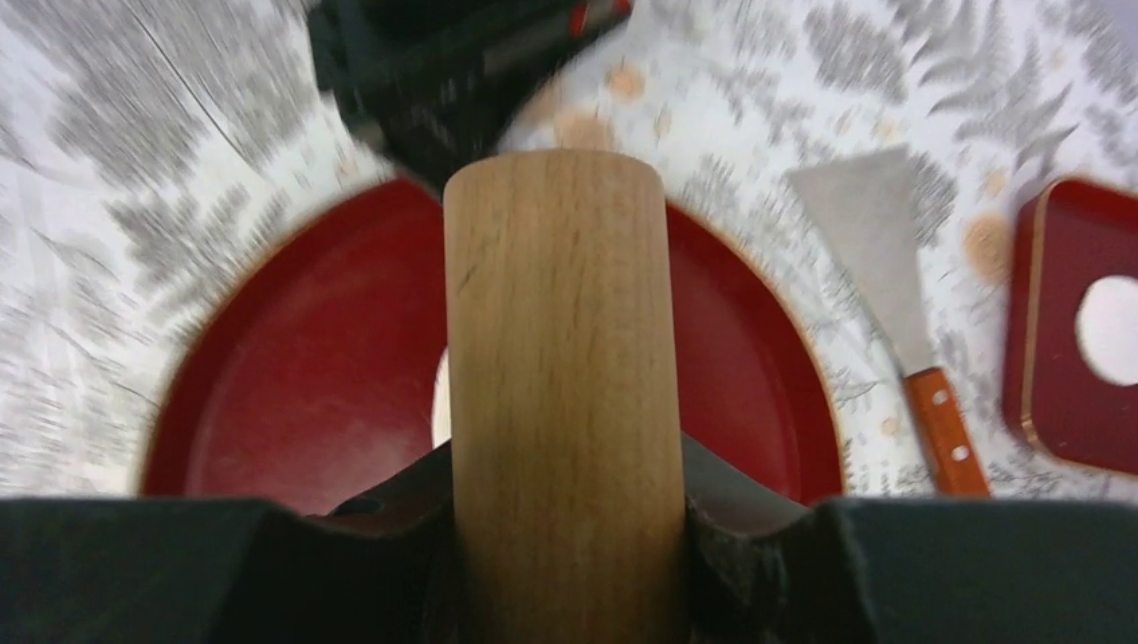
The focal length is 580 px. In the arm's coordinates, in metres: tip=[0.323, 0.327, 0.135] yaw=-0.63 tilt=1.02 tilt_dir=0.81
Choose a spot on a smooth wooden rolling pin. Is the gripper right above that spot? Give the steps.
Smooth wooden rolling pin: pixel (558, 281)
Going straight down, the gripper lands at: (571, 399)
Error right in the picture ≈ -0.016 m
Error up in the picture ≈ 0.015 m
Picture right, in the arm's axes = (cos(yaw), sin(yaw)) = (cos(-0.63), sin(-0.63)) = (0.808, -0.589)
Picture up, in the arm's axes = (-sin(yaw), cos(yaw)) = (0.589, 0.808)
Move = error right · picture right + error up · picture up = -0.016 · (0.808, -0.589) + 0.015 · (0.589, 0.808) = (-0.004, 0.022) m
Goal = tip + move = (0.323, 0.327) + (-0.004, 0.022) = (0.319, 0.349) m
Length of the move = √((-0.004)² + 0.022²) = 0.022 m
Lined up (within 0.02 m)? 0.022 ≥ 0.02, so no
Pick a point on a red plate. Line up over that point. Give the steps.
Red plate: pixel (294, 419)
Going straight down, the gripper lands at: (571, 399)
Error right in the picture ≈ -0.098 m
Error up in the picture ≈ -0.007 m
Picture right, in the arm's axes = (cos(yaw), sin(yaw)) = (cos(-0.63), sin(-0.63)) = (0.808, -0.589)
Picture up, in the arm's axes = (-sin(yaw), cos(yaw)) = (0.589, 0.808)
Move = error right · picture right + error up · picture up = -0.098 · (0.808, -0.589) + (-0.007) · (0.589, 0.808) = (-0.083, 0.052) m
Goal = tip + move = (0.323, 0.327) + (-0.083, 0.052) = (0.240, 0.379) m
Length of the move = √((-0.083)² + 0.052²) = 0.098 m
Already lined up (within 0.02 m)? 0.098 ≥ 0.02, so no
